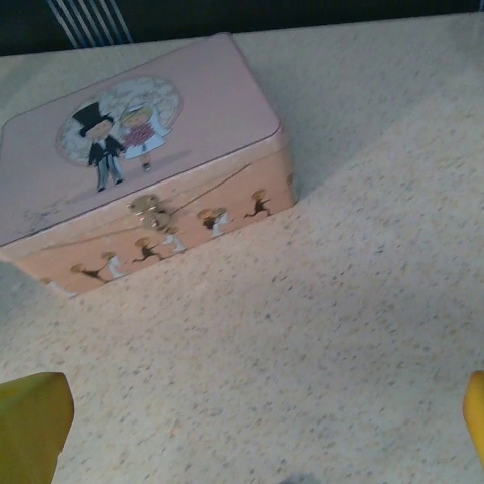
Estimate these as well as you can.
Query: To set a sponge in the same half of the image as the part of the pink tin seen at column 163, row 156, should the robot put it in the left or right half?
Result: Left
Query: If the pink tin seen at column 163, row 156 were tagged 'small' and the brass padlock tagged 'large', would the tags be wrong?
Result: Yes
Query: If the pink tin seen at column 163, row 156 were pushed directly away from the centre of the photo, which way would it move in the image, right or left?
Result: Left
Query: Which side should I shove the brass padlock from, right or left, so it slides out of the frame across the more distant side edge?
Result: Left
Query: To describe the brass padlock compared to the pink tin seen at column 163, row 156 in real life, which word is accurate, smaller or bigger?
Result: Smaller
